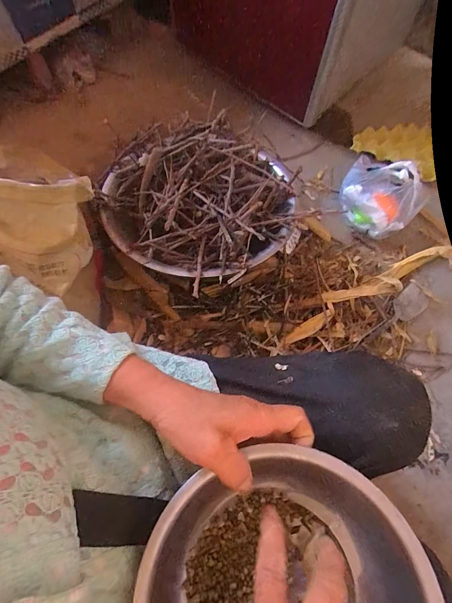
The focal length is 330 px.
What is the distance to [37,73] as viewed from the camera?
32.56 inches

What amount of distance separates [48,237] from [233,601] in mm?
492

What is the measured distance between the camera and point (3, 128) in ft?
2.83

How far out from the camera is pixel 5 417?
0.21m

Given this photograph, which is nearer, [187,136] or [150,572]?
[150,572]

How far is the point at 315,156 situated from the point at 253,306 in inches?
18.83

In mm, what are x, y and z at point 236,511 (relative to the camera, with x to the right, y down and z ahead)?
(9, 186, 294)

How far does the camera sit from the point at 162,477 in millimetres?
287

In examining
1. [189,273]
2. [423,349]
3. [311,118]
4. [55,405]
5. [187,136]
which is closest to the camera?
[55,405]

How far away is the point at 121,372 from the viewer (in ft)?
0.89

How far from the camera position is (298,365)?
32.2 centimetres

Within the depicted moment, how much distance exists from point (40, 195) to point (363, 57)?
82.9 cm

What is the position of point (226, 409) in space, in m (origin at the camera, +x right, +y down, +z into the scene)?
(0.001, 0.082, 0.254)

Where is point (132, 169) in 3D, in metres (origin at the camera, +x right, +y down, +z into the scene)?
(-0.194, -0.274, 0.688)

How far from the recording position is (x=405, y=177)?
2.334 feet

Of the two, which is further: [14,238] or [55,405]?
[14,238]

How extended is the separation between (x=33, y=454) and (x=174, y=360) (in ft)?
0.53

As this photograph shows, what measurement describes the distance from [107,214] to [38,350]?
473mm

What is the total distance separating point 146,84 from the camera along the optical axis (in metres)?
0.91

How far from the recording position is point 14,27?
0.71 m

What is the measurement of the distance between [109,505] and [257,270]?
557 millimetres

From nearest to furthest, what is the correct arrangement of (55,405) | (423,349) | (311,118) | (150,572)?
(150,572), (55,405), (423,349), (311,118)

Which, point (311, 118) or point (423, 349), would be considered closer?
point (423, 349)
